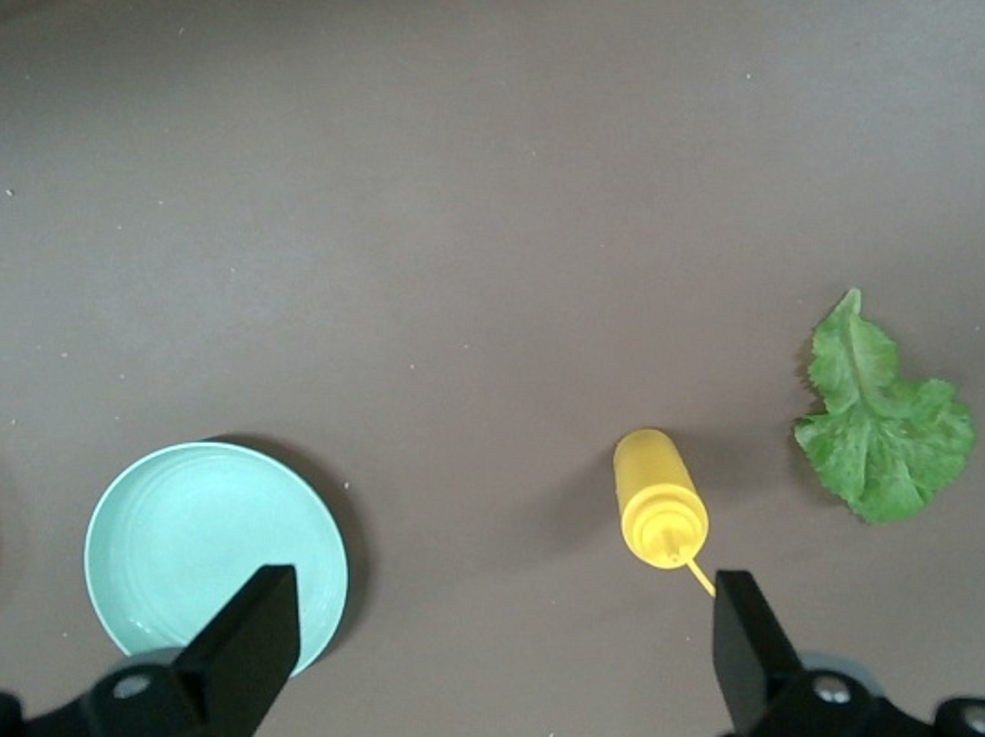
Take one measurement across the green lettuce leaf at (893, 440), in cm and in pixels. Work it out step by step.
Actual size ≈ 13.5 cm
Opposite edges: (813, 358), (940, 488)
Size in pixels = √((940 − 813)² + (488 − 358)²) = 182 px
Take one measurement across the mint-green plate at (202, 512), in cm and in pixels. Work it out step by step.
Actual size ≈ 19.6 cm
Opposite edges: (86, 538), (346, 567)
Size in pixels = √((346 − 86)² + (567 − 538)²) = 262 px
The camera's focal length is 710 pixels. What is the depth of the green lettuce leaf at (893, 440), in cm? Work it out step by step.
Depth = focal length × actual size / size in pixels = 710 × 13.5 / 182 = 52.7 cm
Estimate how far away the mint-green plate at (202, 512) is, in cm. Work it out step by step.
Depth = focal length × actual size / size in pixels = 710 × 19.6 / 262 = 53.1 cm
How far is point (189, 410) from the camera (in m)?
0.535
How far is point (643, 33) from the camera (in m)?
0.492
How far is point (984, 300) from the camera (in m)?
0.506
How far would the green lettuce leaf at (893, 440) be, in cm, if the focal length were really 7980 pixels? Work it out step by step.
Depth = focal length × actual size / size in pixels = 7980 × 13.5 / 182 = 591.9 cm
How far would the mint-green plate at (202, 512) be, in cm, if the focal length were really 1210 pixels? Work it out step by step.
Depth = focal length × actual size / size in pixels = 1210 × 19.6 / 262 = 90.5 cm
